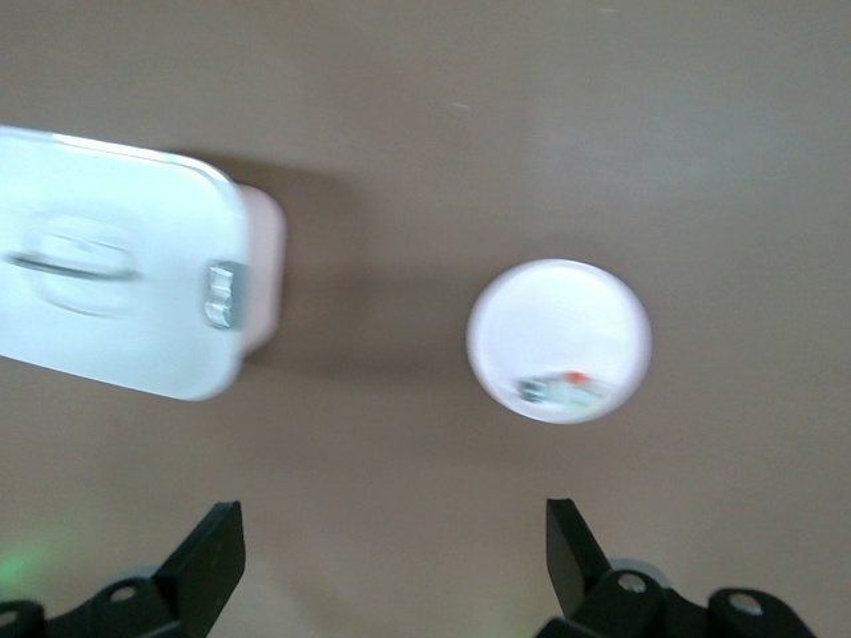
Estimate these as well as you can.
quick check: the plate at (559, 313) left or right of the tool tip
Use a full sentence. In this image, the plate at (559, 313) sits on the gripper's right.
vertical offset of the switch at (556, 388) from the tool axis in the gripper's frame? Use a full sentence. The up/down offset of the switch at (556, 388) from the tool axis, in the end effector's frame, is 6.0 cm down.
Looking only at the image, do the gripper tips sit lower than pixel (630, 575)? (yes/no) No.
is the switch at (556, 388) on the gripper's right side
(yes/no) Yes.
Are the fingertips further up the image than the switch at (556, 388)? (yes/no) No.
